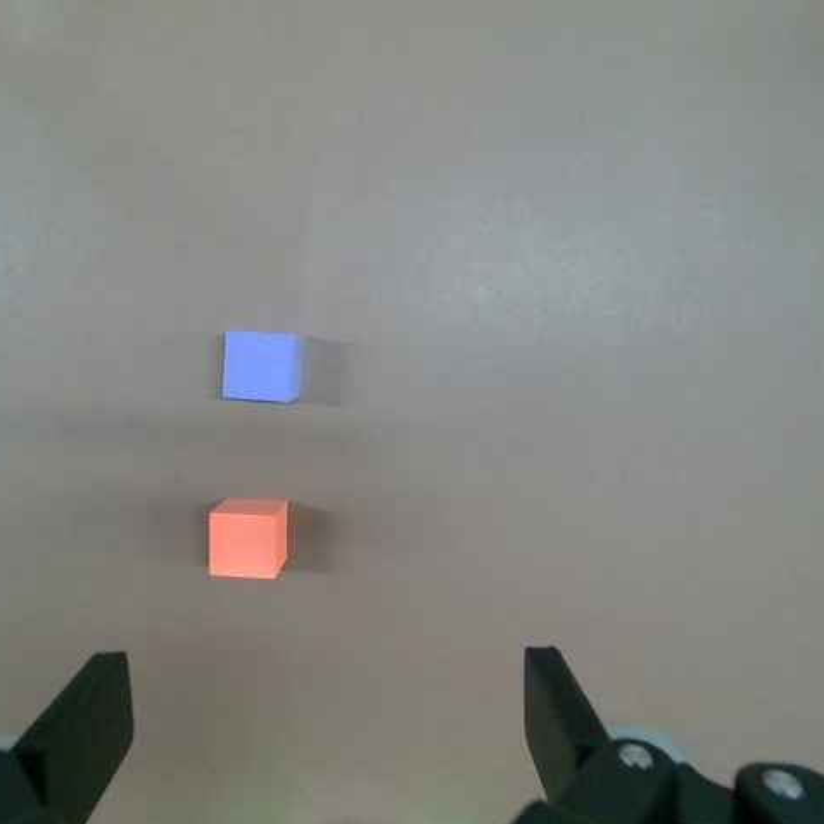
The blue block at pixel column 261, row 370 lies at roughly 59 centimeters from the camera.
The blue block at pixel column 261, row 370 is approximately 7 centimeters in width.
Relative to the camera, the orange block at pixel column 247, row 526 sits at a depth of 61 centimeters.
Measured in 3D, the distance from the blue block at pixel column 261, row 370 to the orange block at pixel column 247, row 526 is 14 centimeters.
